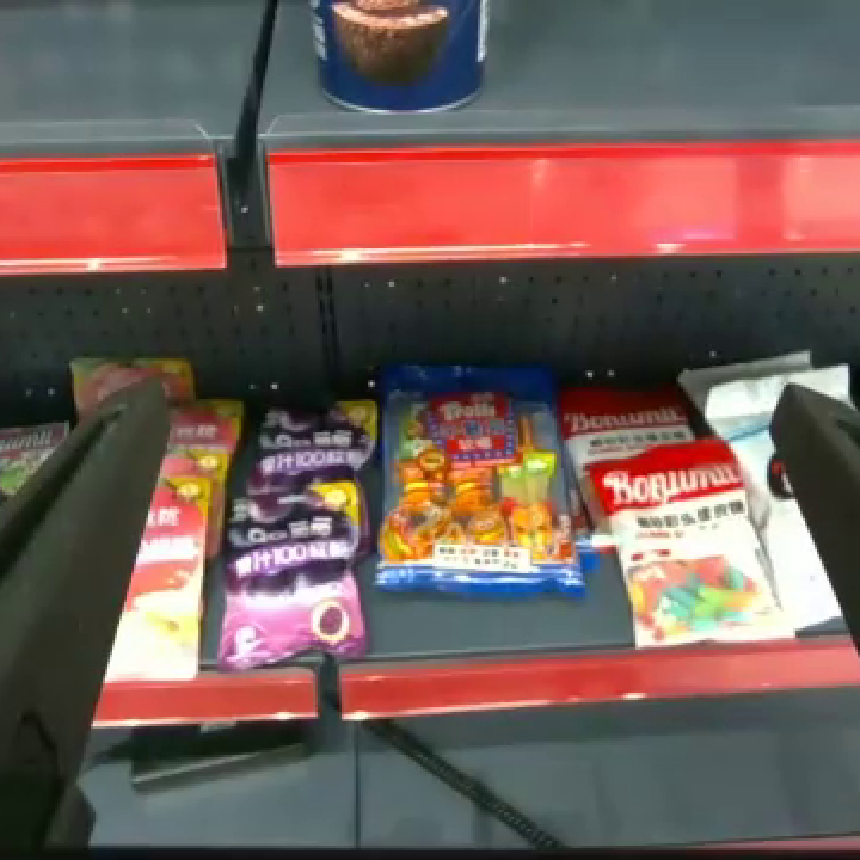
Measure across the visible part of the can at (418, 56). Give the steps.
True size ≈ 6.0 cm
Edge pixels: (318, 56), (483, 56)
Size in the image = 483 - 318 = 165 px
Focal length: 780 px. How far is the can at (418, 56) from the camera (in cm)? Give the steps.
Depth = focal length · true size / size in the image = 780 · 6.0 / 165 = 28.4 cm
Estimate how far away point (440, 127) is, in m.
0.276
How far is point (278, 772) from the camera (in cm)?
87.1
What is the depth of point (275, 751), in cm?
88.0
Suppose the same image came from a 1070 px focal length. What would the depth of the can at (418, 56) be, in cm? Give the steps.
Depth = focal length · true size / size in the image = 1070 · 6.0 / 165 = 38.9 cm
